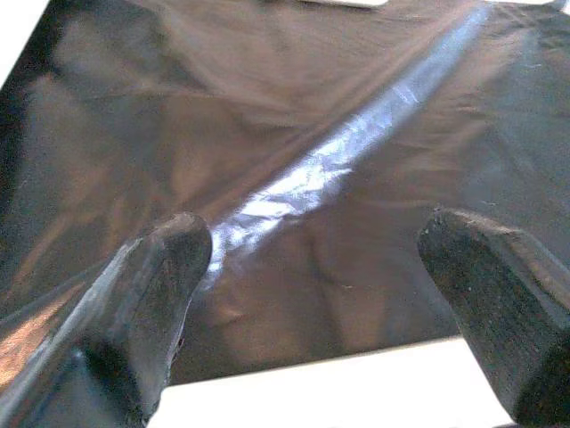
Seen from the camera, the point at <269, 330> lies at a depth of 15.7 cm.
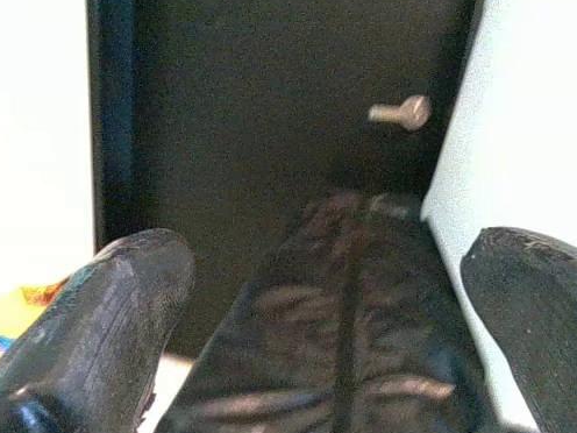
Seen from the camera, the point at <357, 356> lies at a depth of 40.2 cm.
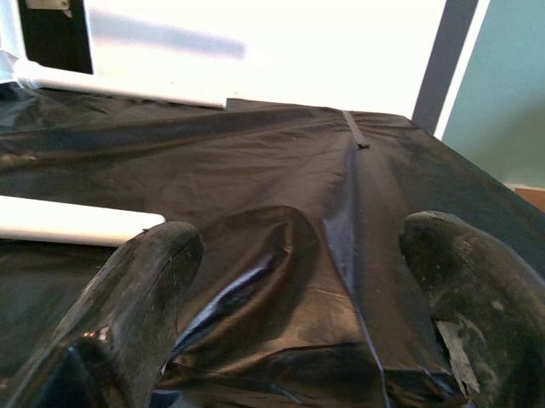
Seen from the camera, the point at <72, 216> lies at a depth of 21.8 cm.
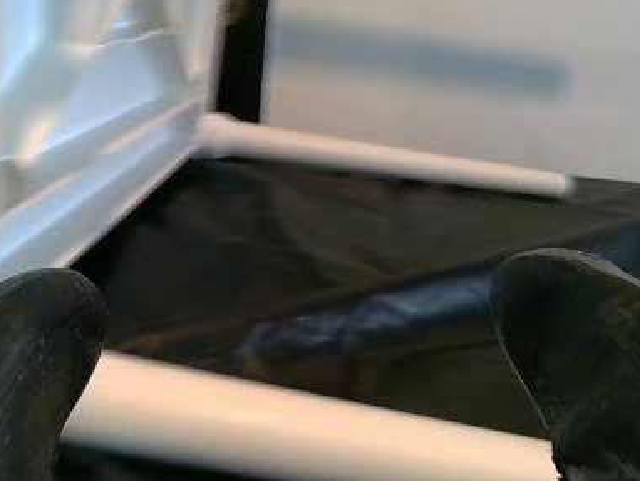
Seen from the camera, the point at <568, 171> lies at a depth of 87.3 cm.
